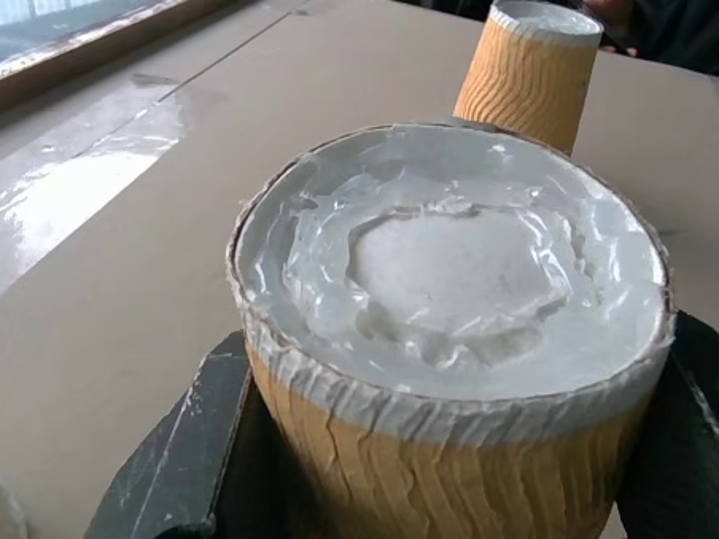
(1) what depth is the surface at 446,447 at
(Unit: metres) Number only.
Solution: 0.059
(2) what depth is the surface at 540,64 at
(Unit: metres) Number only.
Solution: 0.259
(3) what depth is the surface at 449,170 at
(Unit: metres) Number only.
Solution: 0.088
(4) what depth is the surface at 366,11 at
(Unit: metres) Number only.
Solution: 0.543
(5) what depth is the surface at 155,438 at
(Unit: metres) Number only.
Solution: 0.068
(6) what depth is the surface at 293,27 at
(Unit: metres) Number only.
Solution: 0.490
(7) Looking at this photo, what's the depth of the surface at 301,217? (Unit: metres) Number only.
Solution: 0.079
